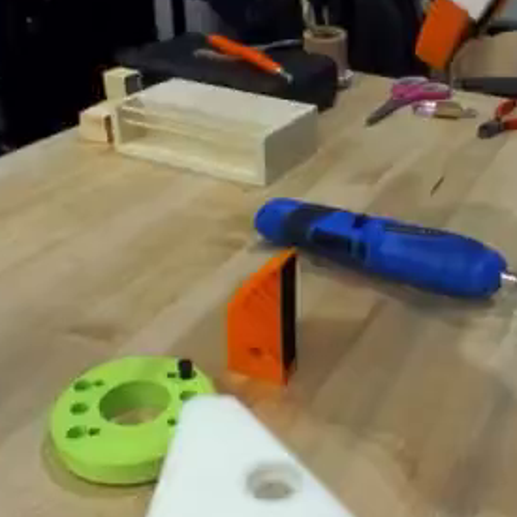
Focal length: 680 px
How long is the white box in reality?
21.5 cm.
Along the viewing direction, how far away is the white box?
68.0 cm.
